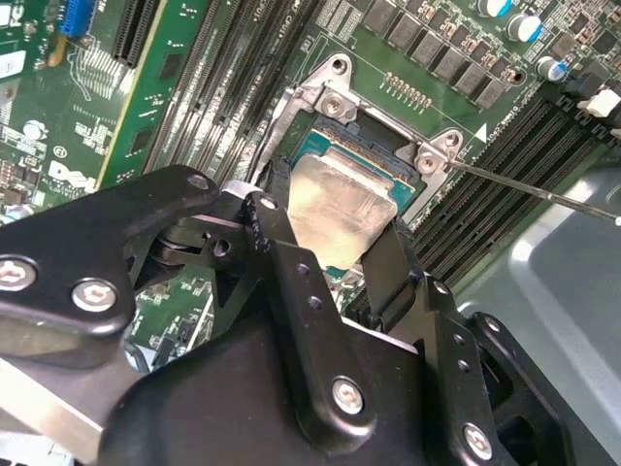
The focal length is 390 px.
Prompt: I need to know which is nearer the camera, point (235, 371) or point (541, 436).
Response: That would be point (235, 371).

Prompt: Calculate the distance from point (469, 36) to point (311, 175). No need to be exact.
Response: Best guess: 0.08 metres.

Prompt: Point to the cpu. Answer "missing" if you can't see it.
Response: (344, 204)

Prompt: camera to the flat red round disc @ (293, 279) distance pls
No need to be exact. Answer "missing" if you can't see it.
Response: missing

